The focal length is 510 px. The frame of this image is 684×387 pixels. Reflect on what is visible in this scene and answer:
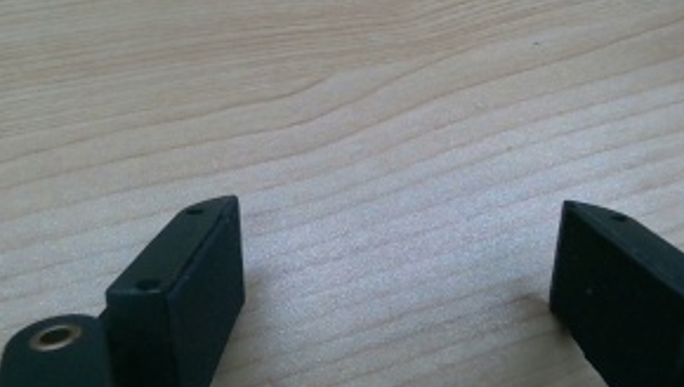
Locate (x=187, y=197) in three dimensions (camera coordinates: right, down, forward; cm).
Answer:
(-3.6, 0.1, 12.0)

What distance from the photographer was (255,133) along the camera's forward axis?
0.130 meters

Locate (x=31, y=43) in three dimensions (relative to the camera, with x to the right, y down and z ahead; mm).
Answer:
(-87, -42, 144)

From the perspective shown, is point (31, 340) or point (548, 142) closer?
point (31, 340)

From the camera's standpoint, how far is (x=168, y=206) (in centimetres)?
11.9

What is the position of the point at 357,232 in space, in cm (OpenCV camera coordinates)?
(0.4, 0.9, 11.6)

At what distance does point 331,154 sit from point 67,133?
0.067 m

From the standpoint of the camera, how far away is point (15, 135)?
0.128 m

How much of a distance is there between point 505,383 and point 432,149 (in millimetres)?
57

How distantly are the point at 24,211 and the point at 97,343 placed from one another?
7.3 cm

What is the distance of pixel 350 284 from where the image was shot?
0.110 metres

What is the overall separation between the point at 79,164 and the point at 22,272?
29mm

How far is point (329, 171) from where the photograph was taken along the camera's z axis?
125mm

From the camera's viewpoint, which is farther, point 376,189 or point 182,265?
point 376,189

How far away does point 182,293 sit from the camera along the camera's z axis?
0.218 feet

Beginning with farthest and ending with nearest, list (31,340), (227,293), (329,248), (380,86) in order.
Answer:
1. (380,86)
2. (329,248)
3. (227,293)
4. (31,340)

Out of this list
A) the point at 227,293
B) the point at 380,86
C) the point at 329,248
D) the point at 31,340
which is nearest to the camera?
the point at 31,340

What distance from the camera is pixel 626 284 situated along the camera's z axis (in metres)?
0.074

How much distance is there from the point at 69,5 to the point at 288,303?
114 mm

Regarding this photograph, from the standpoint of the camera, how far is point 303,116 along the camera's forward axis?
13.3 centimetres

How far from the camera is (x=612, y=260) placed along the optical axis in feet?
0.252

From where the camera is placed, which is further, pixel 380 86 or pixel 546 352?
pixel 380 86

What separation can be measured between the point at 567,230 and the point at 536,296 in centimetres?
2.6
